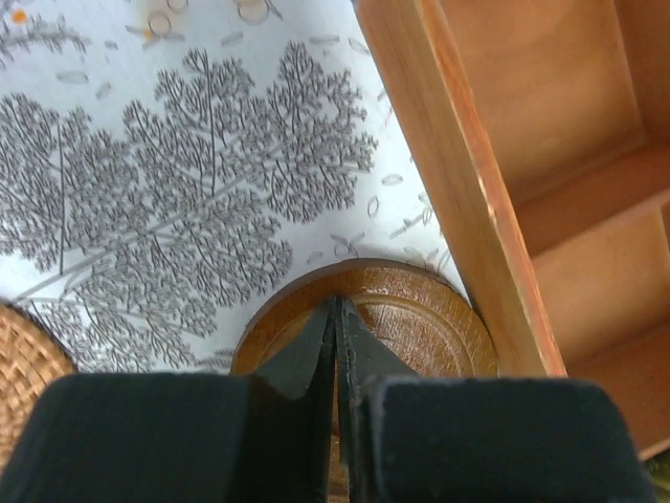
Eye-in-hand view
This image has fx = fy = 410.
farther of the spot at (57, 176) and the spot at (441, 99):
the spot at (57, 176)
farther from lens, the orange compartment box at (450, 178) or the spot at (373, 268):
the spot at (373, 268)
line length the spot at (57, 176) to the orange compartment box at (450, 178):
0.131 m
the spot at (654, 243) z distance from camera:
0.170 m
